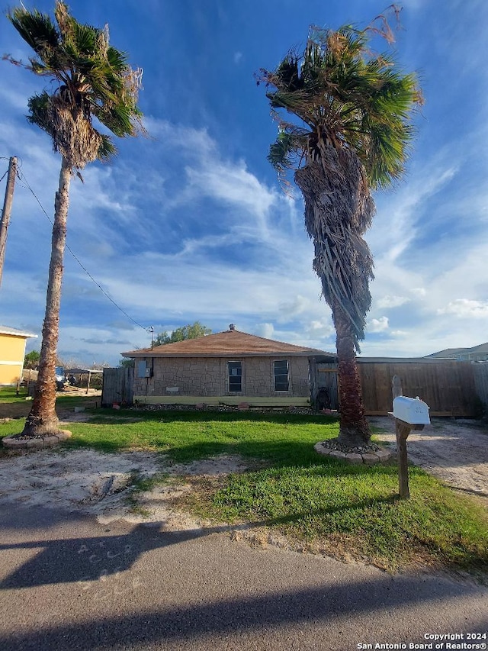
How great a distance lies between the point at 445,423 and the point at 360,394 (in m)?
6.80

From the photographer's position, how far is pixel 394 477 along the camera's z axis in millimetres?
4934

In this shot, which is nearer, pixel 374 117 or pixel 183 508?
pixel 183 508

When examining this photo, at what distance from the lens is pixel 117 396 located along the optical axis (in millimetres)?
15406

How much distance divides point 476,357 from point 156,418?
73.5ft

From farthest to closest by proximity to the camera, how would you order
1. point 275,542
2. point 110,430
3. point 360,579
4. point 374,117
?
point 110,430 → point 374,117 → point 275,542 → point 360,579

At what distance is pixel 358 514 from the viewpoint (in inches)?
145

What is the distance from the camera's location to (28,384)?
2058 cm

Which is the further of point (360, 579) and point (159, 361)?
point (159, 361)

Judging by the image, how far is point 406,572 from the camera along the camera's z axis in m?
2.78

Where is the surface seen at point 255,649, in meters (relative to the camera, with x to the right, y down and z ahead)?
(0.07, 2.08, 2.00)

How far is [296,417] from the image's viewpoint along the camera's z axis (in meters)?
12.0

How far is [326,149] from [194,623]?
8.07m

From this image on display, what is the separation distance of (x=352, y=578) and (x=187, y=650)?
148cm

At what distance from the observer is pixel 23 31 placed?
749 cm

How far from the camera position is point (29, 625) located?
216cm

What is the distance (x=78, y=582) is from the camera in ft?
8.55

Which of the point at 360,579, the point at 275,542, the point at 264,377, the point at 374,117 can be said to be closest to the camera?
the point at 360,579

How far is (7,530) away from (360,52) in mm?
10062

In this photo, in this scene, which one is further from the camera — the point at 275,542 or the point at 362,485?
the point at 362,485

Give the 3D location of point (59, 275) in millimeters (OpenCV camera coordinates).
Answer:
(-4830, -1320, 8180)

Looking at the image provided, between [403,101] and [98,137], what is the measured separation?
8.09 metres

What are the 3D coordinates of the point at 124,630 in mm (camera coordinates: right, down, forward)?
(-813, 2078, 2125)
